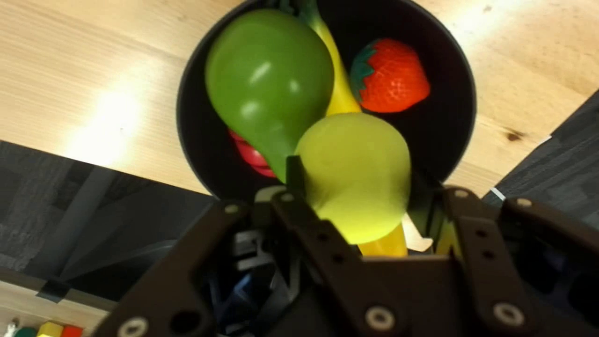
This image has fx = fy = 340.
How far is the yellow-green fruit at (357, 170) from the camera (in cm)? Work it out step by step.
Physical span ≈ 6.1 cm
Edges: (344, 113), (373, 241)
Apparent span = √((373 - 344)² + (241 - 113)²) = 131 px
Depth = focal length · physical span / apparent span = 340 · 6.1 / 131 = 15.8 cm
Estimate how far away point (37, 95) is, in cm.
27.9
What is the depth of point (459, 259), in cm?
9.0
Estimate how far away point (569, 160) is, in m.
1.265
